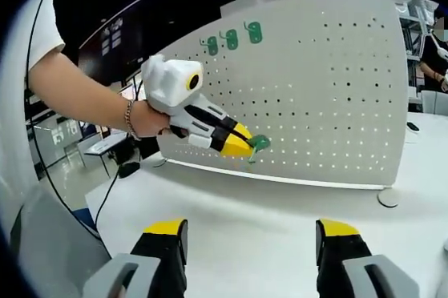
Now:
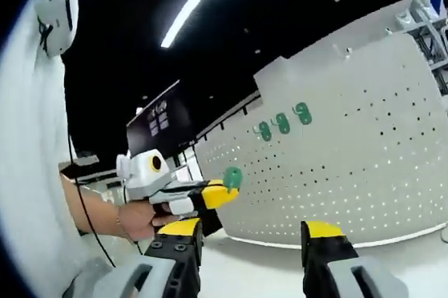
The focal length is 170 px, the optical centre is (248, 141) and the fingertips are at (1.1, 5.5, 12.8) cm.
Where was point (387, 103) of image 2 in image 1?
[348, 58]
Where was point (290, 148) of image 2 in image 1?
[234, 65]
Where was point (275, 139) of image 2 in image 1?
[221, 54]
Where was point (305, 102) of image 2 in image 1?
[260, 22]
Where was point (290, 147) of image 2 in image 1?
[234, 64]
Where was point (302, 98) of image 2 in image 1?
[258, 19]
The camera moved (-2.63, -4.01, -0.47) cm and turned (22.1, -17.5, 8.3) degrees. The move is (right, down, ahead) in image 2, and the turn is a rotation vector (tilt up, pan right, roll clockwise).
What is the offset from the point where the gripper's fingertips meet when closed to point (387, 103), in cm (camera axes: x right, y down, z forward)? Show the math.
In image 1: (348, 58)
Lens distortion: too large to triangulate
Estimated depth ≈ 20.5 cm
Right of the camera ≈ 22.9 cm
Down from the camera ≈ -6.3 cm
From the fingertips = (right, down, depth) − fingertips = (22.9, -6.3, 20.5) − (1.1, 5.5, 12.8) = (21.8, -11.8, 7.7) cm
Between the fingers? no
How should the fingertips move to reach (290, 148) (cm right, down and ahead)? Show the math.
In image 1: (234, 65)
Lens distortion: too large to triangulate
Estimated depth ≈ 35.0 cm
Right of the camera ≈ 8.9 cm
Down from the camera ≈ 1.4 cm
From the fingertips = (right, down, depth) − fingertips = (8.9, 1.4, 35.0) − (1.1, 5.5, 12.8) = (7.8, -4.1, 22.2) cm
Between the fingers? no
